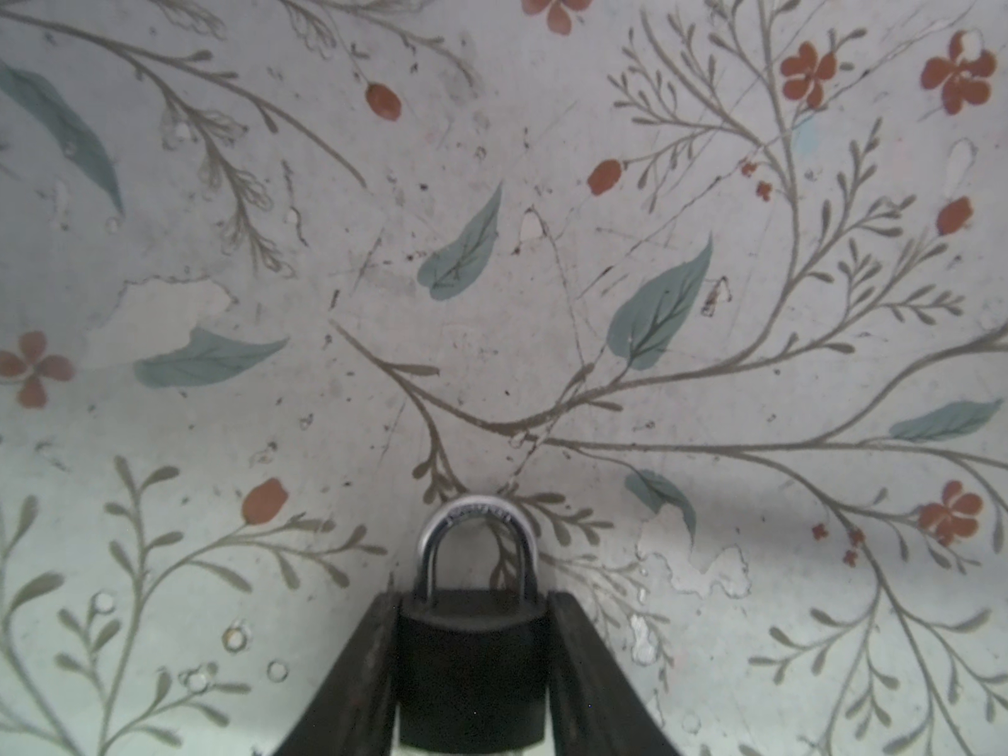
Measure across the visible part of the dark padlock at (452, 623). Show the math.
Physical size ≈ 3.0 cm
Edges: (399, 621), (548, 627)
Apparent size = √((548 − 399)² + (627 − 621)²) = 149 px
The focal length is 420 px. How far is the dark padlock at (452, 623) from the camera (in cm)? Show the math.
Distance = focal length × physical size ÷ apparent size = 420 × 3.0 ÷ 149 = 8.5 cm
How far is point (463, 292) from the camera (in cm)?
9.3
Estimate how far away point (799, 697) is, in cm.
10.5
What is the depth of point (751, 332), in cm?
9.7
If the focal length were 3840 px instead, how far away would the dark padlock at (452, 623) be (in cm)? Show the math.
Distance = focal length × physical size ÷ apparent size = 3840 × 3.0 ÷ 149 = 77.3 cm
